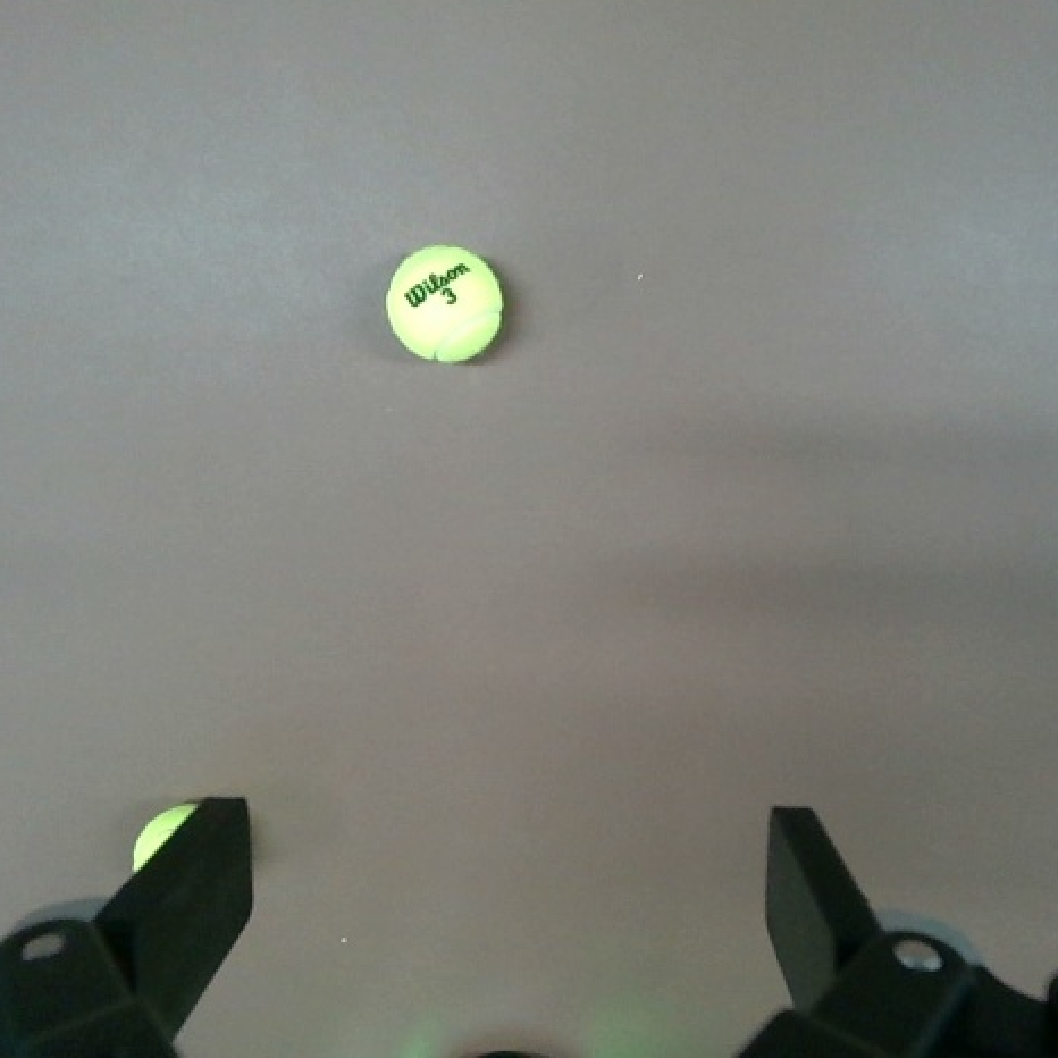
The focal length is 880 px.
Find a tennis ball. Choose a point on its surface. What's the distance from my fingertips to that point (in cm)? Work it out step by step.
Where the fingertips would meet: pixel (510, 855), depth ≈ 16.4 cm
Tennis ball: pixel (446, 296), depth ≈ 50.3 cm
Ahead = object depth − fingertip depth = 50.3 − 16.4 = 33.9 cm
Right of the fingertips ≈ -5.8 cm
Down from the fingertips ≈ -19.2 cm
Straight-line distance = √(ahead² + right² + down²) = √(33.9² + (-5.8)² + (-19.2)²) = 39.4 cm
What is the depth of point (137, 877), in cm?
12.5
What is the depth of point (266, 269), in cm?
55.7
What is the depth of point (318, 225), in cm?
55.2
